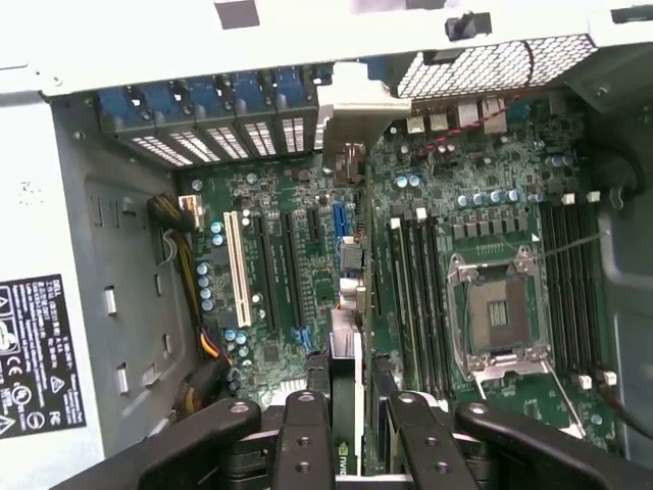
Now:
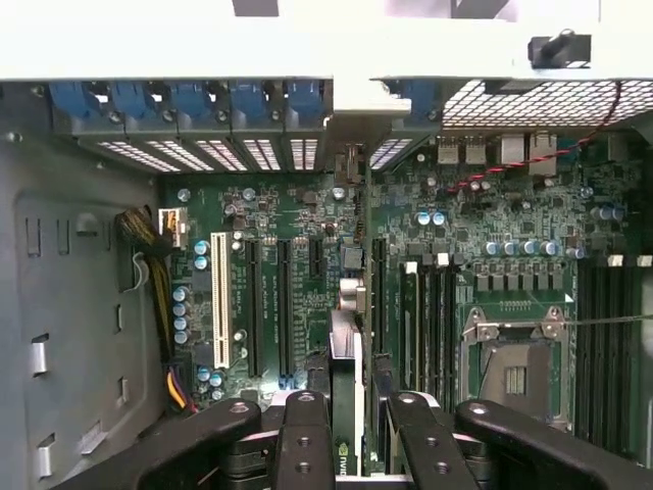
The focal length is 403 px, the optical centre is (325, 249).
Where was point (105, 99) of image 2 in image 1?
[138, 102]
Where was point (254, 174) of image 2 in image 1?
[254, 160]
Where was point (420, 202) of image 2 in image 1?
[398, 169]
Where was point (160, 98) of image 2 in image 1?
[180, 98]
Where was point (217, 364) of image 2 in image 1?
[241, 324]
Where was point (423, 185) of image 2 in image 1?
[398, 154]
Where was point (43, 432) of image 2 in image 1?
[119, 359]
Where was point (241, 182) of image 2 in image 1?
[243, 169]
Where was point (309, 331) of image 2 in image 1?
[315, 289]
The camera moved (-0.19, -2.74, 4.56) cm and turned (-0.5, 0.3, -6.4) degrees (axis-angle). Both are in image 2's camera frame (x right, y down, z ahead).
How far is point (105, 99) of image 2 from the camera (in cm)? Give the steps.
In image 1: (138, 102)
Lens distortion: small
Without the rotation = (138, 102) rotated by (0.5, -0.3, 6.4) degrees = (153, 77)
Disparity in x = 153 - 105 = 48 px
Pixels from centre = 153 - 325 = -172 px
Depth = (focal length * move right - pixels from centre * move ahead) / disparity = (403 * (-0.19) - (-172) * 4.56) / 48 = (-76.57 - (-784.32)) / 48 = 707.75 / 48 = 14.7 cm
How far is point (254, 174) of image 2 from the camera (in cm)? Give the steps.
In image 1: (254, 160)
Lens distortion: small
Without the rotation = (254, 160) rotated by (0.5, -0.3, 6.4) degrees = (262, 149)
Disparity in y = 149 - 174 = -25 px
Pixels from centre = 149 - 249 = -100 px
Depth = (focal length * move down - pixels from centre * move ahead) / disparity = (403 * (-2.74) - (-100) * 4.56) / (-25) = (-1104.22 - (-456)) / (-25) = -648.22 / (-25) = 25.9 cm
